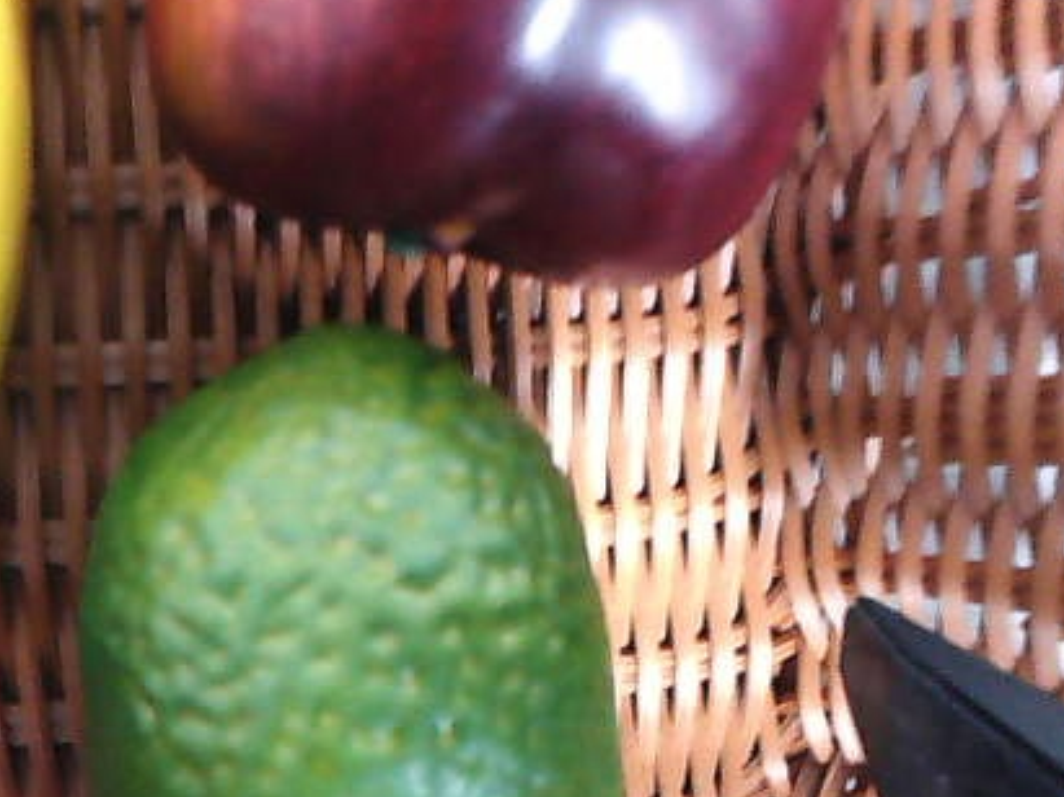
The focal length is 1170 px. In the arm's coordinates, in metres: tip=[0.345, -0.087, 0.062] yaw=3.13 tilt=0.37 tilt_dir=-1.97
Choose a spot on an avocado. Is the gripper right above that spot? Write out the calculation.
Avocado: at (350, 718)
Going straight down, the gripper lands at: (422, 637)
Offset right in the image ≈ -0.010 m
Offset up in the image ≈ -0.001 m
Image right, in the arm's axes = (cos(yaw), sin(yaw)) = (cos(3.13), sin(3.13)) = (-1.000, 0.012)
Image up, in the arm's axes = (-sin(yaw), cos(yaw)) = (-0.012, -1.000)
Move = offset right × image right + offset up × image up = -0.010 × (-1.000, 0.012) + (-0.001) × (-0.012, -1.000) = (0.010, 0.001) m
New position = tip + move = (0.345, -0.087) + (0.010, 0.001) = (0.355, -0.086) m
Distance to move = √(0.010² + 0.001²) = 0.010 m
Lined up (within 0.02 m)? 0.010 < 0.02, so yes
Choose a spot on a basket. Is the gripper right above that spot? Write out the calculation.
Basket: at (930, 394)
Going straight down, the gripper lands at: (422, 637)
Offset right in the image ≈ 0.060 m
Offset up in the image ≈ 0.025 m
Image right, in the arm's axes = (cos(yaw), sin(yaw)) = (cos(3.13), sin(3.13)) = (-1.000, 0.012)
Image up, in the arm's axes = (-sin(yaw), cos(yaw)) = (-0.012, -1.000)
Move = offset right × image right + offset up × image up = 0.060 × (-1.000, 0.012) + 0.025 × (-0.012, -1.000) = (-0.060, -0.024) m
New position = tip + move = (0.345, -0.087) + (-0.060, -0.024) = (0.285, -0.111) m
Distance to move = √((-0.060)² + (-0.024)²) = 0.065 m
Lined up (within 0.02 m)? 0.065 ≥ 0.02, so no
